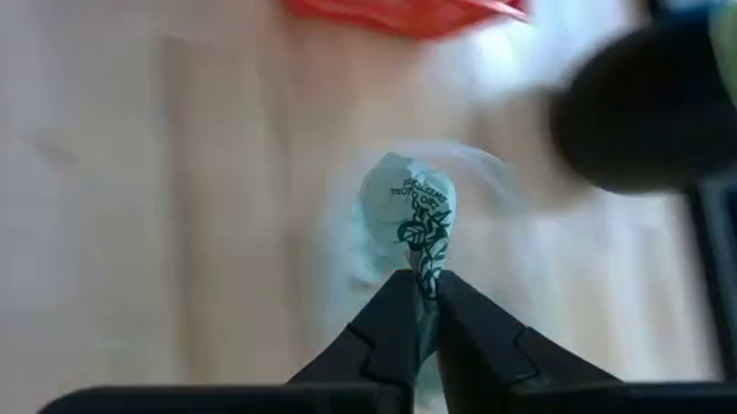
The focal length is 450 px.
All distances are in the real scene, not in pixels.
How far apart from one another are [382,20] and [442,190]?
14.0 centimetres

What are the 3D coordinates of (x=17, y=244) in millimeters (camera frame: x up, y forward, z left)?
(-12, 147, 110)

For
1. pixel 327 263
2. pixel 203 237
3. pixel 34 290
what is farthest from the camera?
pixel 327 263

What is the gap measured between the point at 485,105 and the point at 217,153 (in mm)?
160

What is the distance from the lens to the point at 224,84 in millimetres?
191

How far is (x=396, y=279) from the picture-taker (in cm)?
10.0

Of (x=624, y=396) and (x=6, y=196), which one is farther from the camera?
(x=6, y=196)

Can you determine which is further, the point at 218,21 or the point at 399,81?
the point at 399,81

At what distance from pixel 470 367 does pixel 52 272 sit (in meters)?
0.14

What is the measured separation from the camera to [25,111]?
155 mm

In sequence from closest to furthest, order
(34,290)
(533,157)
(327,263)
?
1. (34,290)
2. (327,263)
3. (533,157)

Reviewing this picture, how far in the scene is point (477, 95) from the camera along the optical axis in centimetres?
26.8

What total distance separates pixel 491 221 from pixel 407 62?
9.9cm

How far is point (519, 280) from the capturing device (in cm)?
25.7

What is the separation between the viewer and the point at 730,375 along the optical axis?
1.149ft

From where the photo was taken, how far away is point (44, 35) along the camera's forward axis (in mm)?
162

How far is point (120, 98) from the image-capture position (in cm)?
17.0

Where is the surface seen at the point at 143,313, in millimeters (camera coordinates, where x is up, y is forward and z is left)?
(-37, 160, 78)

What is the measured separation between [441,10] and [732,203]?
252.8 centimetres

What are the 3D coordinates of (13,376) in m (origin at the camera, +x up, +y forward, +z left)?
(-0.051, 0.140, 0.106)

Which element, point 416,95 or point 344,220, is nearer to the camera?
point 344,220

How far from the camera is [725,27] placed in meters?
0.24

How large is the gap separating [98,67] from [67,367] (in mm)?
103
